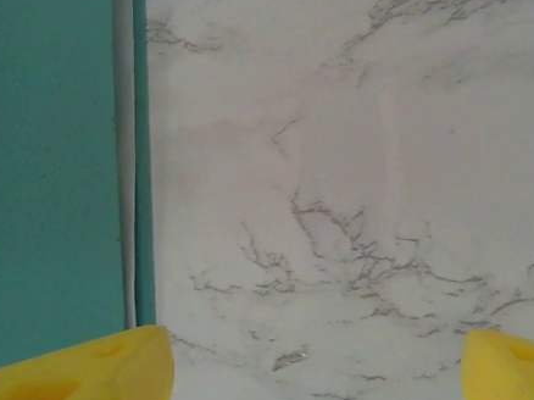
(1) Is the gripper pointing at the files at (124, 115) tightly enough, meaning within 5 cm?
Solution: no
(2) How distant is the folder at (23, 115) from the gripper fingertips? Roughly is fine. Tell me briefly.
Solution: About 23 cm.
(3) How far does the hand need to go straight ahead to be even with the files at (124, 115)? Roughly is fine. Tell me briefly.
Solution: It's 14 cm.
